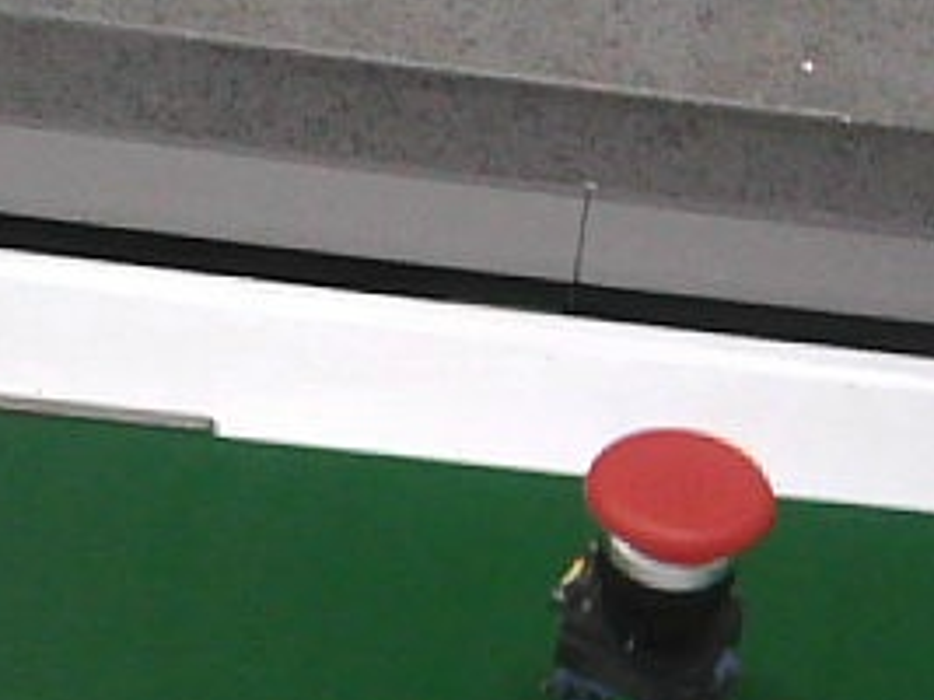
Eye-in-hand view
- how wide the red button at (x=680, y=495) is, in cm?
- approx. 3.7 centimeters
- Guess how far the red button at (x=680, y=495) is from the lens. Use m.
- approx. 0.342 meters
